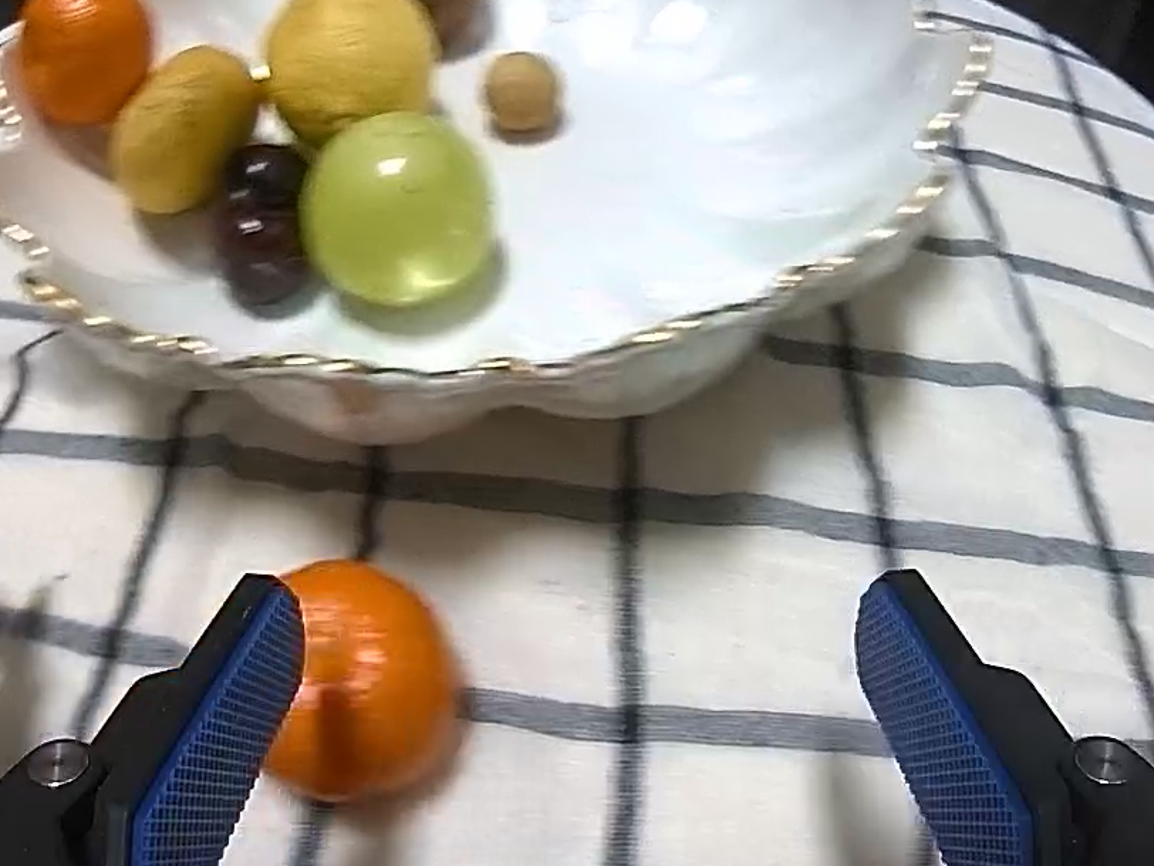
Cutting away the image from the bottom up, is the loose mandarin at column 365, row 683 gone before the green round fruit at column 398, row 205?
yes
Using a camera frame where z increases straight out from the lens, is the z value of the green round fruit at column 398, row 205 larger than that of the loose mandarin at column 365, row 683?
yes
